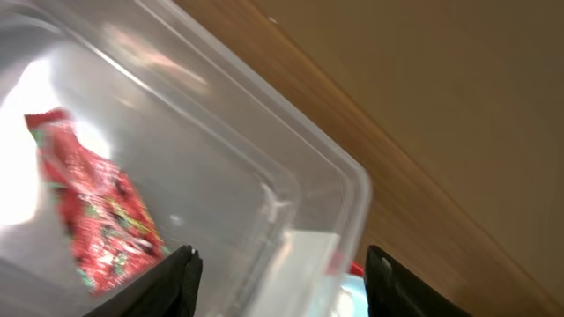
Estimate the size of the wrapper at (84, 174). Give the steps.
Actual size: about 14.2 cm
Edges: (54, 109), (131, 277)
Size in pixels = sqrt((131 - 54)^2 + (277 - 109)^2) = 185 px
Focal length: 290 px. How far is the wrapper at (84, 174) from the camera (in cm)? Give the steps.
Distance = focal length * actual size / size in pixels = 290 * 14.2 / 185 = 22.3 cm
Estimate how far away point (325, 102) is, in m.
0.347
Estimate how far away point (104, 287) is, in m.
0.205
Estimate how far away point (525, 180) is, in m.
0.369
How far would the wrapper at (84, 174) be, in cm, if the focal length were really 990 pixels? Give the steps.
Distance = focal length * actual size / size in pixels = 990 * 14.2 / 185 = 76.0 cm
